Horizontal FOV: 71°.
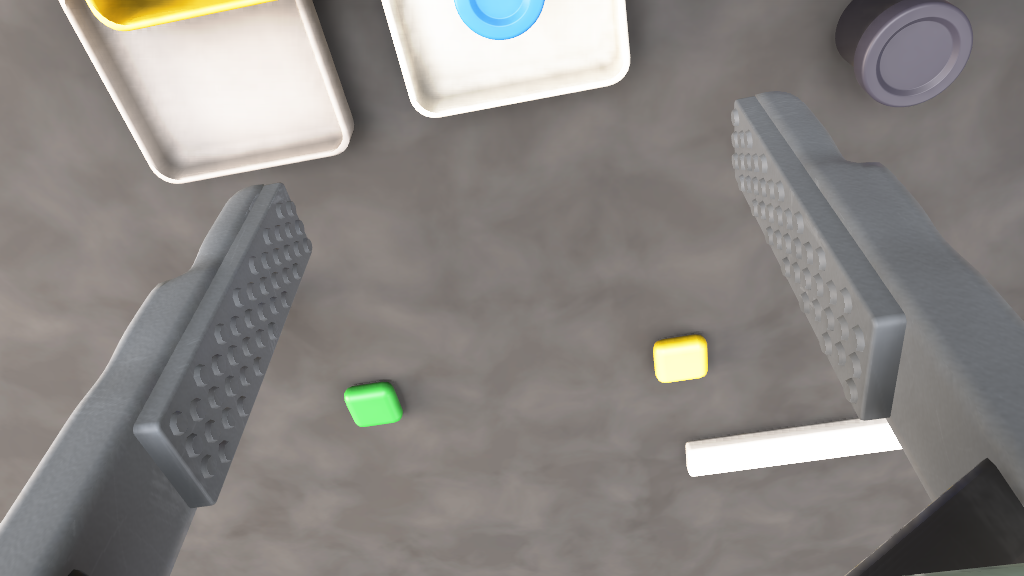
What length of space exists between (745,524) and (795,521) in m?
0.035

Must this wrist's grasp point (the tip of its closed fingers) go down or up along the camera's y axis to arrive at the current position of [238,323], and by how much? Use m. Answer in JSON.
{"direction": "down", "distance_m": 0.025}

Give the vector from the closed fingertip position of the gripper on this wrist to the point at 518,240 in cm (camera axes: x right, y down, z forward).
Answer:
(0.4, -0.4, 23.3)

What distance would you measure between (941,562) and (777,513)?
0.498m

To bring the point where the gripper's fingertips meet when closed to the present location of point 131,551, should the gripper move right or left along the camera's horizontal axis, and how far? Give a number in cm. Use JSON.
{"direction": "left", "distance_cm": 4.3}

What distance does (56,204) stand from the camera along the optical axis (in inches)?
13.71

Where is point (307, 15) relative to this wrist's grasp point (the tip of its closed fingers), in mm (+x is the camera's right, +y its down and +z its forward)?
(-78, -84, 145)

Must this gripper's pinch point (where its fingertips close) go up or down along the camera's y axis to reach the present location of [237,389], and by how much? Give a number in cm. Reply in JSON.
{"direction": "down", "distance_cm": 3.5}

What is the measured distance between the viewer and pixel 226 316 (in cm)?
10.5

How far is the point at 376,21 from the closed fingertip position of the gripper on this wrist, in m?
0.196

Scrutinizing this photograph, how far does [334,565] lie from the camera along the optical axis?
53.9 cm

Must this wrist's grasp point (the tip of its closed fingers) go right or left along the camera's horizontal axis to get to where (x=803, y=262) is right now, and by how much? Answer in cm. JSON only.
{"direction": "right", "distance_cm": 4.0}

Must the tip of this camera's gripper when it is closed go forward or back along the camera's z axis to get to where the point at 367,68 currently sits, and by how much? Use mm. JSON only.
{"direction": "forward", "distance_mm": 177}

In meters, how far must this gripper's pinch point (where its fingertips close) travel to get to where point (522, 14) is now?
0.129

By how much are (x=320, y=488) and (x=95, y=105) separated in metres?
0.276

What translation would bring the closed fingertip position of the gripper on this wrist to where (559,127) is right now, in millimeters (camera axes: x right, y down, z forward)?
(22, -53, 196)

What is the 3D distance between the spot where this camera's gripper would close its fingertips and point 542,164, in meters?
0.211

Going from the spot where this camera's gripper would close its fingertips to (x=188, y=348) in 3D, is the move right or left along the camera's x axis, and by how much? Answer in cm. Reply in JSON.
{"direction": "left", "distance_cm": 4.3}

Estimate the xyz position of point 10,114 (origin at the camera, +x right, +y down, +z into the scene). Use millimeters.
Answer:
(-222, -77, 320)

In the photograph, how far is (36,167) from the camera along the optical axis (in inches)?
13.23
